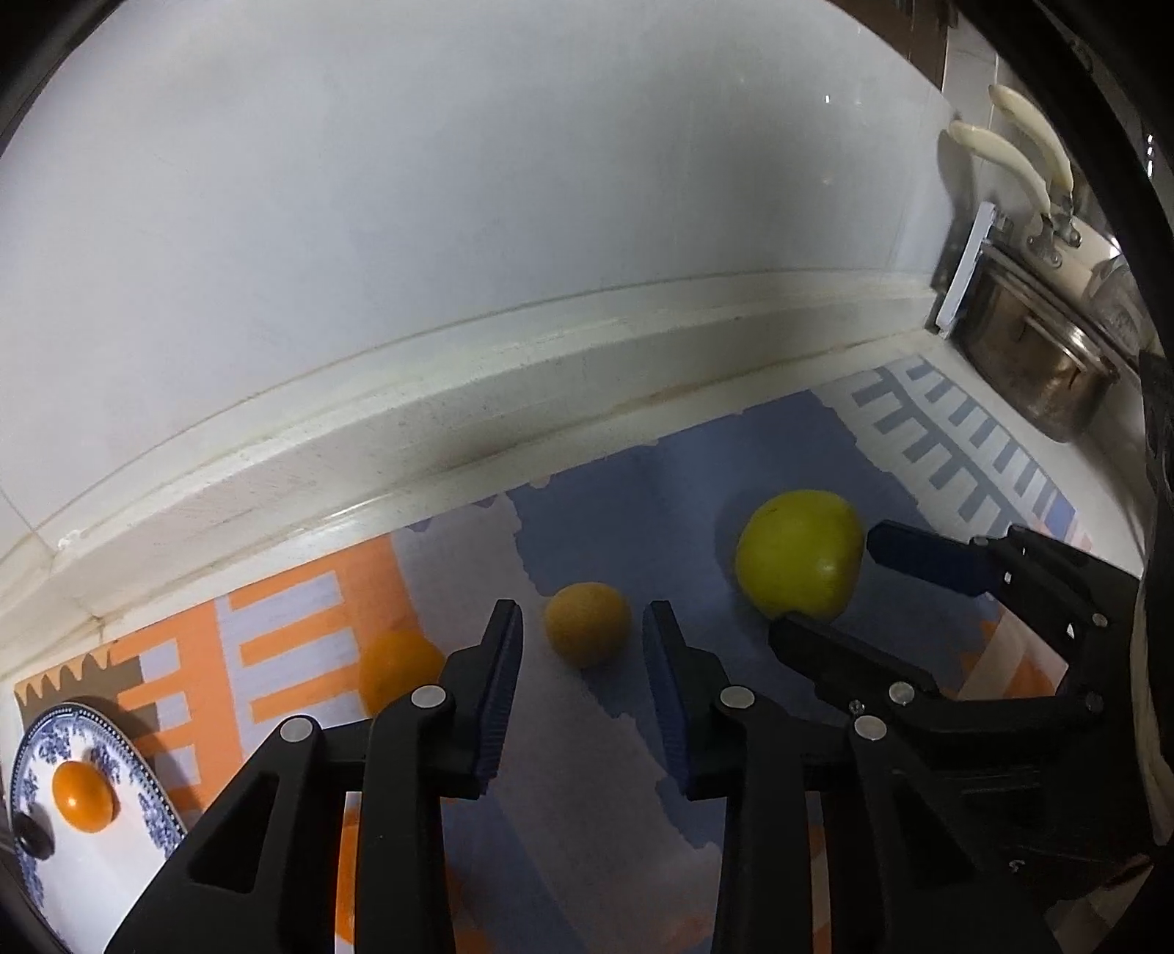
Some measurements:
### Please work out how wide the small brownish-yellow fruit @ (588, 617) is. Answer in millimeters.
~26 mm

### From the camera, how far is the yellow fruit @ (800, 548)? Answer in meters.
~0.126 m

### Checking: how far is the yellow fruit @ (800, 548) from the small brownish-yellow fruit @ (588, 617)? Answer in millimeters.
~68 mm

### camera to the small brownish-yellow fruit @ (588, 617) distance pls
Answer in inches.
~5.2 in

